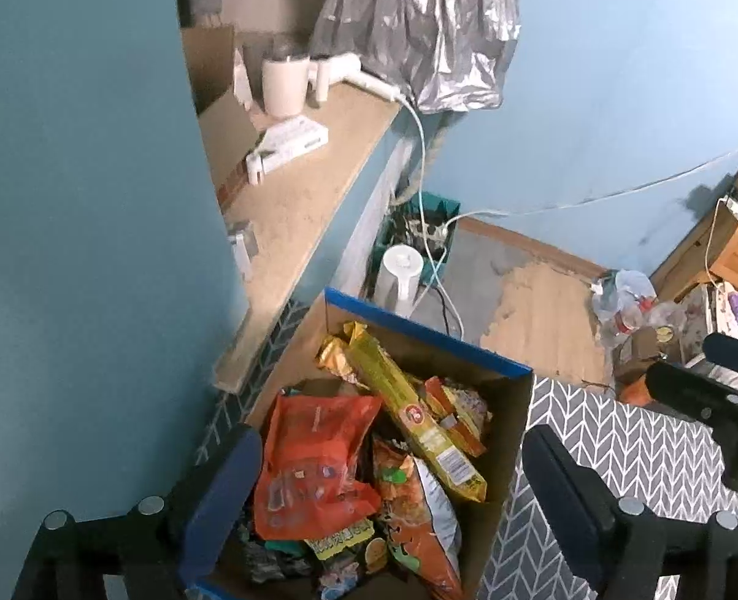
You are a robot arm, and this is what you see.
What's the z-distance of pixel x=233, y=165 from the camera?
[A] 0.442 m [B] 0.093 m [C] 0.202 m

A

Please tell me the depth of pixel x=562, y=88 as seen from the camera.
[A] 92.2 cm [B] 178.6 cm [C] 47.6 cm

A

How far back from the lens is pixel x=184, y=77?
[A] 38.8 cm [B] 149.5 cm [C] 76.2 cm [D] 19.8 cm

D

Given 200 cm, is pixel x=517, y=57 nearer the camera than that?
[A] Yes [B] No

A

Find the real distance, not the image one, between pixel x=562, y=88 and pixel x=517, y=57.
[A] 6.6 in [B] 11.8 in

A

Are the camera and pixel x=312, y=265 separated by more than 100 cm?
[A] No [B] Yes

A

